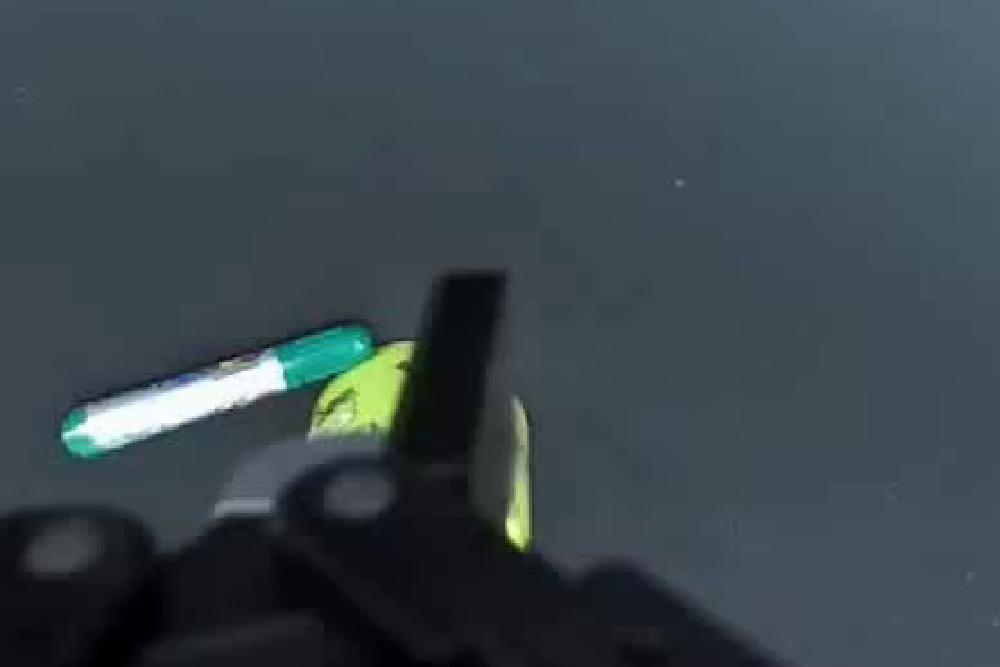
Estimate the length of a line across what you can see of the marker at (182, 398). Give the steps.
Actual size ≈ 12.1 cm
Endpoints: (61, 439), (370, 337)
Size in pixels = sqrt((370 - 61)^2 + (439 - 337)^2) = 325 px
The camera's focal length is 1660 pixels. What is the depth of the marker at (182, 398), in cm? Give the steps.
Distance = focal length * actual size / size in pixels = 1660 * 12.1 / 325 = 61.8 cm
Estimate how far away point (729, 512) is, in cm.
67.0
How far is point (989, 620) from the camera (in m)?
0.70
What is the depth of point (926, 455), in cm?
66.8
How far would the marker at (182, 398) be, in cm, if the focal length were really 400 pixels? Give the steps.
Distance = focal length * actual size / size in pixels = 400 * 12.1 / 325 = 14.9 cm
